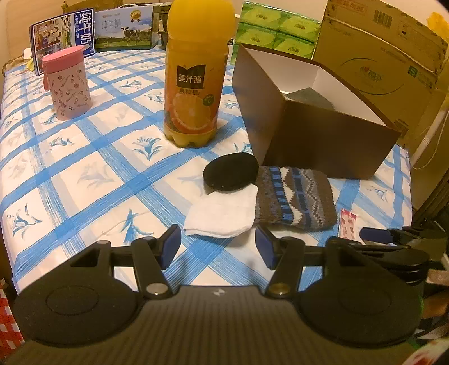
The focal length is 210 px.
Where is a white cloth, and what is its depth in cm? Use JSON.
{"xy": [222, 214], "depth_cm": 21.3}
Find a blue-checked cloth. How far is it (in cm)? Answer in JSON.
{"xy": [103, 174], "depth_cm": 25.2}
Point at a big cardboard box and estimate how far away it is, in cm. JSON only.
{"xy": [353, 50], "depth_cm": 43.5}
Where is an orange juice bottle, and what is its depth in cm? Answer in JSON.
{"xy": [200, 27], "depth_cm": 19.9}
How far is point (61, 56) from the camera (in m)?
0.242
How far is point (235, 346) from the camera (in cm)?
3.7
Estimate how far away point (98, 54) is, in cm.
66.5
